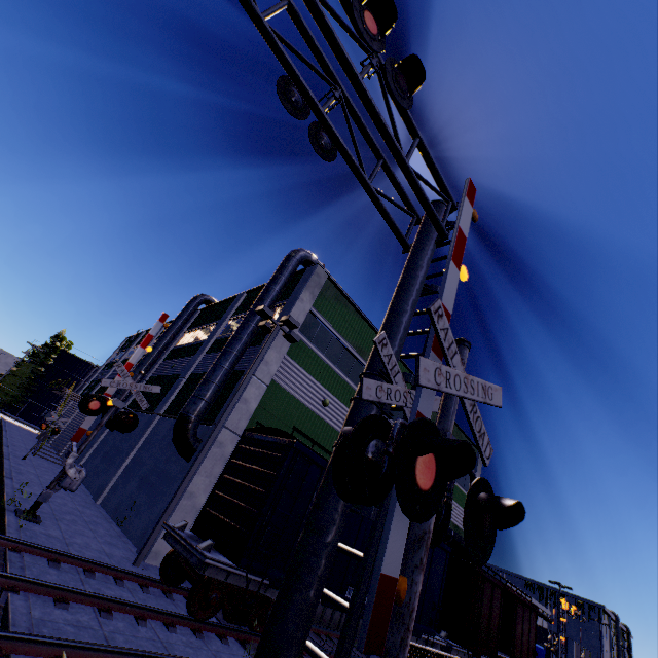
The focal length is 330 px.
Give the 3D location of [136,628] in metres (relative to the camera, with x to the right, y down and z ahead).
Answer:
(-3.89, 6.04, 6.63)

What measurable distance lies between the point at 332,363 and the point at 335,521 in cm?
1509

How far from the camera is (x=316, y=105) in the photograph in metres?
5.14

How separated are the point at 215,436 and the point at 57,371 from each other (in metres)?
61.5

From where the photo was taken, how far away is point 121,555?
10.6 m

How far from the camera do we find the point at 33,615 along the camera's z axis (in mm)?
5484

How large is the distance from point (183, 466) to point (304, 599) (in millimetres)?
12546

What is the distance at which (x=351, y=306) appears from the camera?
67.3 ft

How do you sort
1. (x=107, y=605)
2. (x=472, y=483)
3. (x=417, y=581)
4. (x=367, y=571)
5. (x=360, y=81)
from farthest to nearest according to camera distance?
(x=107, y=605) > (x=360, y=81) > (x=367, y=571) > (x=472, y=483) > (x=417, y=581)

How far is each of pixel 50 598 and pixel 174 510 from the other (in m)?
5.90

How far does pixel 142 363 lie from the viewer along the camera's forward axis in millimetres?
24922

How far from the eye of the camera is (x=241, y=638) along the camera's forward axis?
845 cm

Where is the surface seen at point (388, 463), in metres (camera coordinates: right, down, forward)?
(0.54, 1.22, 3.00)

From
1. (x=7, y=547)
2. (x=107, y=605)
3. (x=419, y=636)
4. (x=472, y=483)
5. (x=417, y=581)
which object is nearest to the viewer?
(x=417, y=581)

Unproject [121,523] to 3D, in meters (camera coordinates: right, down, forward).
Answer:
(-8.62, 8.11, 13.69)

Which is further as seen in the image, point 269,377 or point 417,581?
point 269,377

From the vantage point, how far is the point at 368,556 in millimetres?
3650

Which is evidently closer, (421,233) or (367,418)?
(367,418)

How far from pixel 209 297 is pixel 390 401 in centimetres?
2790

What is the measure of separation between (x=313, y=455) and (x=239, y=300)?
1600cm

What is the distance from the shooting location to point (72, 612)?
6121 mm

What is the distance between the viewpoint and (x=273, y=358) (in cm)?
1574

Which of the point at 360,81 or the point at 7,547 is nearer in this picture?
the point at 360,81
